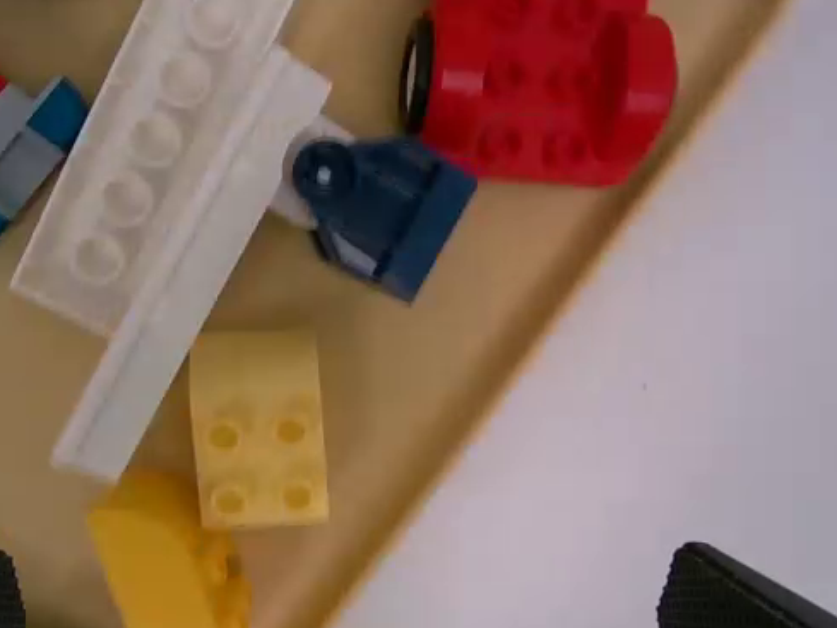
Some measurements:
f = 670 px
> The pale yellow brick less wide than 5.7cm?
yes
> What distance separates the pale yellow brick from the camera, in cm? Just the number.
16.4
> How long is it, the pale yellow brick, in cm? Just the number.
4.9
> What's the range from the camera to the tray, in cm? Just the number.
18.5
